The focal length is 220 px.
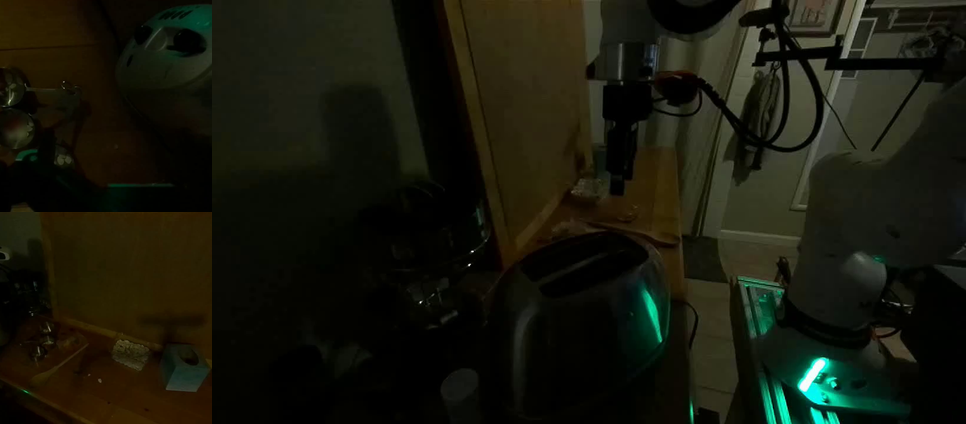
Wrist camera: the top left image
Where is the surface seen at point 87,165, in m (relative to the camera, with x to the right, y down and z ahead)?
(-0.036, 0.114, 0.428)

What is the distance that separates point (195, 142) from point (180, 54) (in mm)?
112

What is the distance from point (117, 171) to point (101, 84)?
17.9 cm

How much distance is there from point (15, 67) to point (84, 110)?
5.29 inches

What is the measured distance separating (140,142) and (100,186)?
0.395ft

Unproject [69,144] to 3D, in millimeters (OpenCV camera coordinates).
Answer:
(-66, 70, 405)

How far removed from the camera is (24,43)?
0.332 m

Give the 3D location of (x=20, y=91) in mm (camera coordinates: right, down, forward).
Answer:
(-135, -23, 339)

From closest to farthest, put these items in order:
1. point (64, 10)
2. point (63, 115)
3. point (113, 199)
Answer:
point (113, 199)
point (64, 10)
point (63, 115)

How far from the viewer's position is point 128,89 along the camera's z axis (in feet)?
1.004

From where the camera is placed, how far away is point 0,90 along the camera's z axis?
0.341 metres

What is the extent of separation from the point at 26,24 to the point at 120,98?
193 millimetres

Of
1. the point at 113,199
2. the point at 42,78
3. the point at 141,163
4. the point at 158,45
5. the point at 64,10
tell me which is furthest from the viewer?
the point at 141,163

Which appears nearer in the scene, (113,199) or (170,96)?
(113,199)

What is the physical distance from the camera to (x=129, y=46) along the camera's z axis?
319 mm

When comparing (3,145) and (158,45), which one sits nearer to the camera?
(158,45)

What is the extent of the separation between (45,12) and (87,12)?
0.061m

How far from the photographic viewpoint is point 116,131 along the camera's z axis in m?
0.413

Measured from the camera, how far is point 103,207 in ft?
0.241

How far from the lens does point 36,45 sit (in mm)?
336

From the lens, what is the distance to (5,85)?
342 millimetres

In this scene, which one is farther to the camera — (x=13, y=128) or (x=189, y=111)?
(x=13, y=128)

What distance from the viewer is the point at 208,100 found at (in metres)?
0.216
